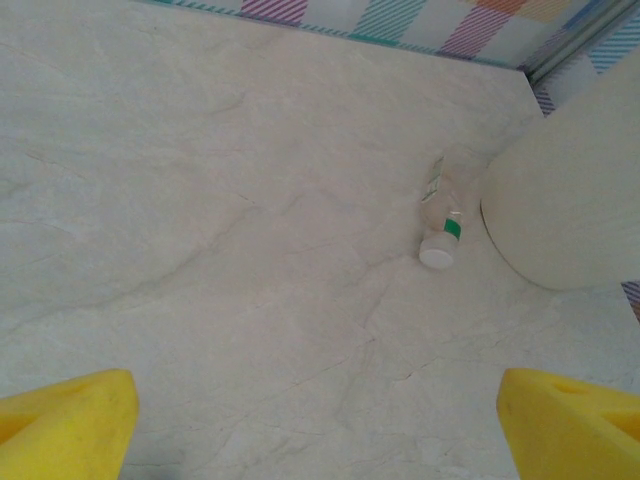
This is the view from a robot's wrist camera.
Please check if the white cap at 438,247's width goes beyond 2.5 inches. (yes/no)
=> no
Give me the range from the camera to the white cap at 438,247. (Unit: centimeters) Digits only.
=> 43.6
